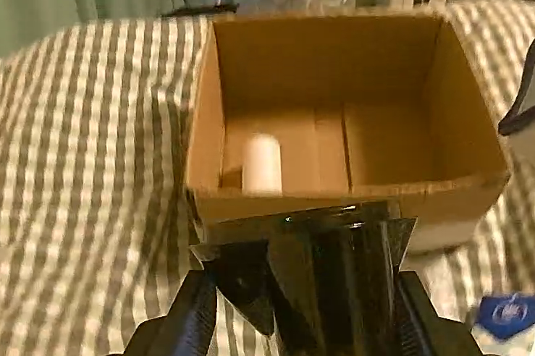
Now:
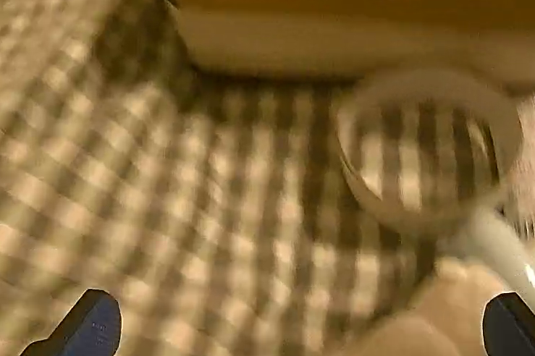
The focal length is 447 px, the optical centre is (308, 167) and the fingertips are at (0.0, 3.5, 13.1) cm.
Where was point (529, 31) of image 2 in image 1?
[434, 222]
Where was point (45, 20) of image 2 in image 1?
[83, 214]
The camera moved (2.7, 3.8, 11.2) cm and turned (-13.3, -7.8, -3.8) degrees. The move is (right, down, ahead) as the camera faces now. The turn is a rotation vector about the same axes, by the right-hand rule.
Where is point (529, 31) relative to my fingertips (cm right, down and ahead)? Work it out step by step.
Match in image 1: (434, 222)
Lens distortion: too large to triangulate
Depth by eye ≈ 17.8 cm
Right of the camera ≈ 10.0 cm
Down from the camera ≈ -6.2 cm
From the fingertips = (right, down, depth) - fingertips = (10.0, -6.2, 17.8) - (0.0, 3.5, 13.1) = (10.0, -9.7, 4.7) cm
Between the fingers? no
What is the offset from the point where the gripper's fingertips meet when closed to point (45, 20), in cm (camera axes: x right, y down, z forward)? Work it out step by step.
Match in image 1: (83, 214)
Lens distortion: too large to triangulate
Depth by eye ≈ 22.3 cm
Right of the camera ≈ -15.7 cm
Down from the camera ≈ -8.8 cm
From the fingertips = (right, down, depth) - fingertips = (-15.7, -8.8, 22.3) - (0.0, 3.5, 13.1) = (-15.7, -12.3, 9.2) cm
Between the fingers? no
